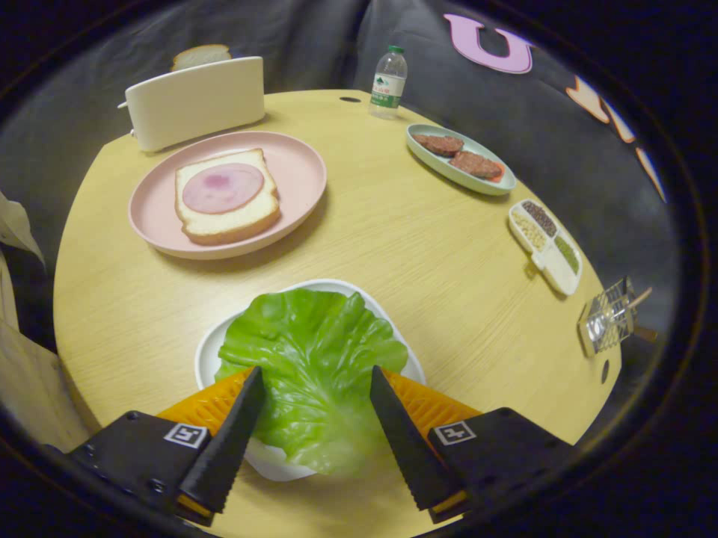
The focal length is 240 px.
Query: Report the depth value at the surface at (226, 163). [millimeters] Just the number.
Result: 199
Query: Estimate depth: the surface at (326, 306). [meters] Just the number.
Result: 0.154
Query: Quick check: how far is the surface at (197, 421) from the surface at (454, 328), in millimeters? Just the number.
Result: 201
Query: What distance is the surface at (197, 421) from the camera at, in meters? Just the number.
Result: 0.065
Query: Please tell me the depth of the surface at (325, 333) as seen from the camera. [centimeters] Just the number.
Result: 14.3
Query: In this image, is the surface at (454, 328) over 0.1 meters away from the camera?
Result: yes
